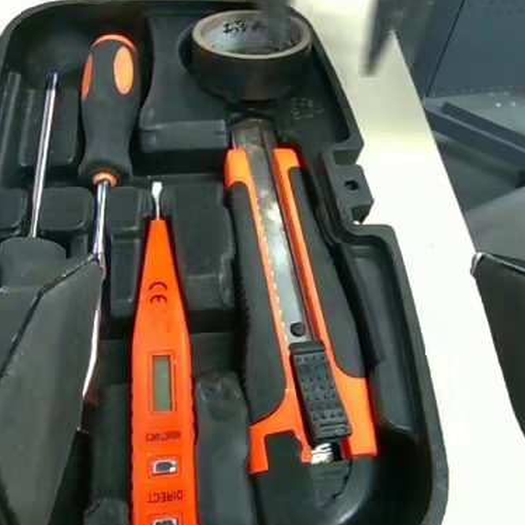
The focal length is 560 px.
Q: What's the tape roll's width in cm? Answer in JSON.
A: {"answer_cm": 4.9}
